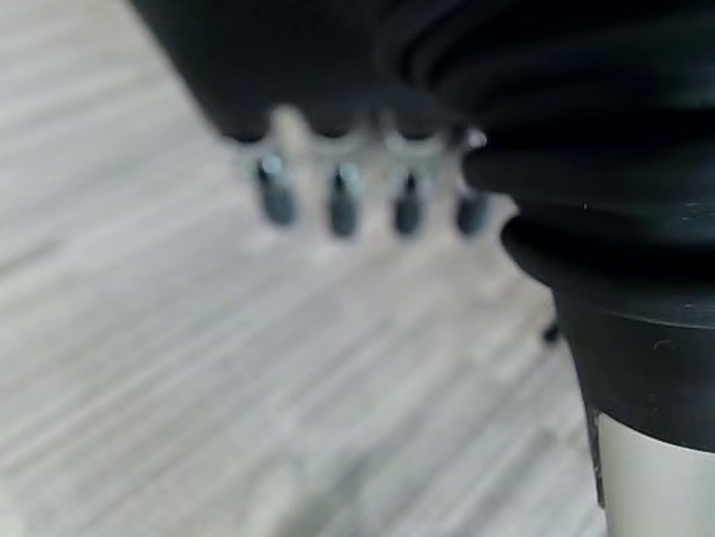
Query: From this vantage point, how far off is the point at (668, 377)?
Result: I'd say 0.083 m.
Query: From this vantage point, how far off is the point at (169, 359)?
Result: I'd say 0.557 m.
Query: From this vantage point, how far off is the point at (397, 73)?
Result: I'd say 0.087 m.
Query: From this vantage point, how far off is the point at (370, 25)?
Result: I'd say 0.083 m.
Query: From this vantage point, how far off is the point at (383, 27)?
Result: I'd say 0.079 m.
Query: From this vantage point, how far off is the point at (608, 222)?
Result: I'd say 0.076 m.
